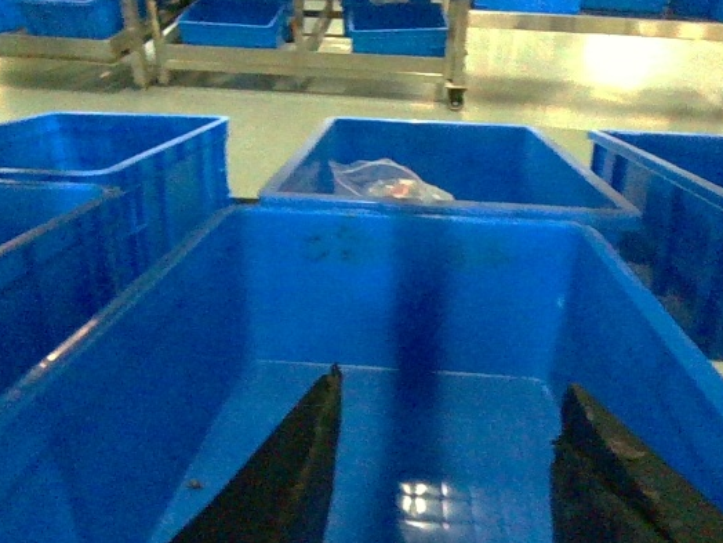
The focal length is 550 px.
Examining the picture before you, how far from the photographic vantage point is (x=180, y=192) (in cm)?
74.7

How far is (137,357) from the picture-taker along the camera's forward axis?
0.327 meters

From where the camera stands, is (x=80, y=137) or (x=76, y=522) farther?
(x=80, y=137)

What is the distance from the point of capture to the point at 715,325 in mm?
554

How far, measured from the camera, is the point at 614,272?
15.01 inches

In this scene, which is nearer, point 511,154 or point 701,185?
point 701,185

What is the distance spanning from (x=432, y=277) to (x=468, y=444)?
14.6 centimetres

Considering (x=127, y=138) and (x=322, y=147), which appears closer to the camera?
(x=322, y=147)

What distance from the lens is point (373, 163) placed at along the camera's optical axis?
75.3cm

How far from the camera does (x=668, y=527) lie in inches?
2.62

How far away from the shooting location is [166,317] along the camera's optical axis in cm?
36.4

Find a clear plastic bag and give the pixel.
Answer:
(391, 180)

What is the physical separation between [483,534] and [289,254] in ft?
0.900

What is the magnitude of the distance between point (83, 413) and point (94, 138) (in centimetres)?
79.7

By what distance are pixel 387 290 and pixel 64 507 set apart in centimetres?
30.9

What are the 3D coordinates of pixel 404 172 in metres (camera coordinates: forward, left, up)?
(0.734, -0.058, 0.131)

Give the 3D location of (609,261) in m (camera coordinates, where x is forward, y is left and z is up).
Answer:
(0.399, -0.181, 0.007)

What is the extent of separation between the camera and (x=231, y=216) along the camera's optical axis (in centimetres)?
47.7
